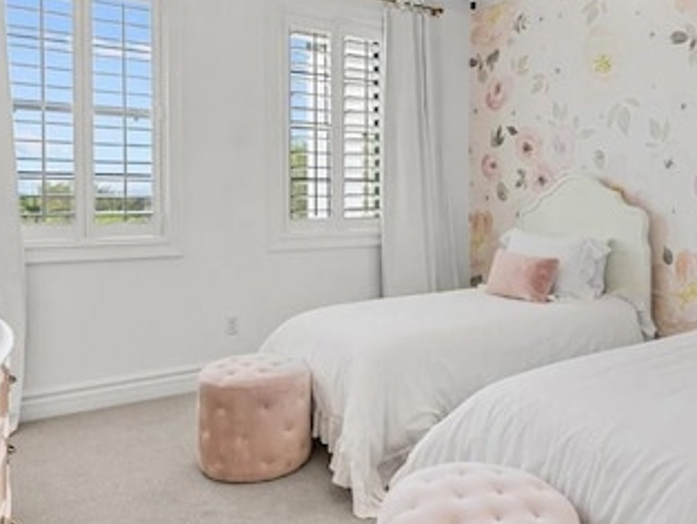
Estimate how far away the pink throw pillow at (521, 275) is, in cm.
352.1
